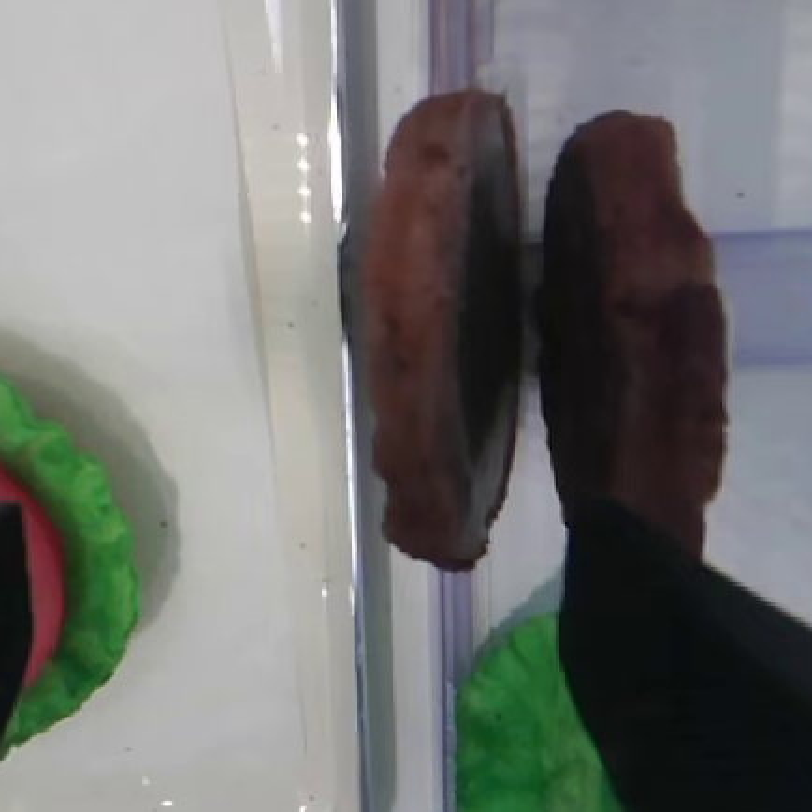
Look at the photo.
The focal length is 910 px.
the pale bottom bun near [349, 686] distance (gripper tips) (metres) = not found
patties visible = true
